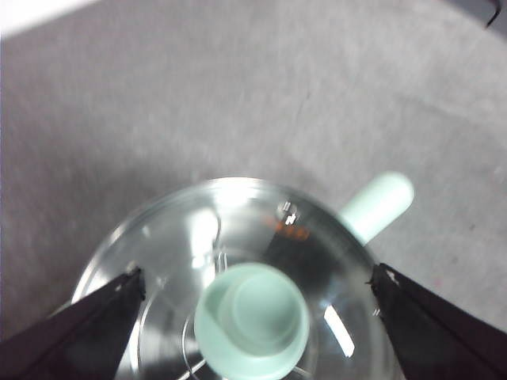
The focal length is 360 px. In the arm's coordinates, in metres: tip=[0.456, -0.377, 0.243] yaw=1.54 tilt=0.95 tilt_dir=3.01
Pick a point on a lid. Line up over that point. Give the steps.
Lid: pixel (219, 225)
Where the gripper would land: (255, 294)
Error right in the picture: about -0.015 m
Error up in the picture: about 0.057 m
Picture right, in the arm's axes = (cos(yaw), sin(yaw)) = (cos(1.54), sin(1.54)) = (0.031, 1.000)
Picture up, in the arm's axes = (-sin(yaw), cos(yaw)) = (-1.000, 0.031)
Move = error right * picture right + error up * picture up = -0.015 * (0.031, 1.000) + 0.057 * (-1.000, 0.031) = (-0.057, -0.013) m
New position = tip + move = (0.456, -0.377) + (-0.057, -0.013) = (0.399, -0.390) m
Distance to move = sqrt((-0.057)^2 + (-0.013)^2) = 0.058 m
Lined up to begin with (within 0.02 m)? 0.058 >= 0.02, so no
